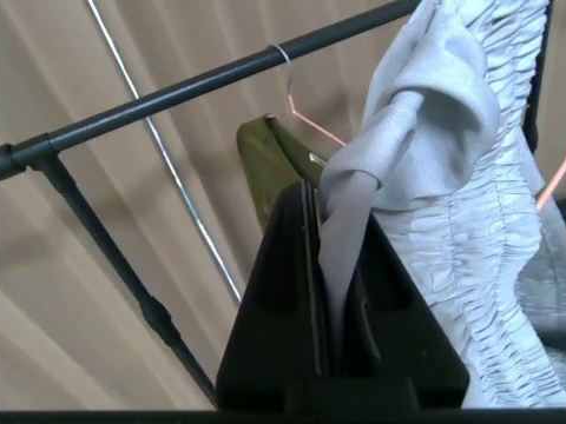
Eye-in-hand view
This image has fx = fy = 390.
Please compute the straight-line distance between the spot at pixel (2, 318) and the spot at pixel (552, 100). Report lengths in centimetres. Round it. About 129 centimetres.
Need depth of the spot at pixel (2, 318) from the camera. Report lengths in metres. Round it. About 0.70 metres.
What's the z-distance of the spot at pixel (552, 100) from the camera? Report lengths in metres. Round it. About 0.93 metres.
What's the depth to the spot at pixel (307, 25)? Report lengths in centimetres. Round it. About 61 centimetres.
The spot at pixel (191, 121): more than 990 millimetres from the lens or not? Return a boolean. False
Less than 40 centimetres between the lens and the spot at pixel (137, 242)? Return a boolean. False
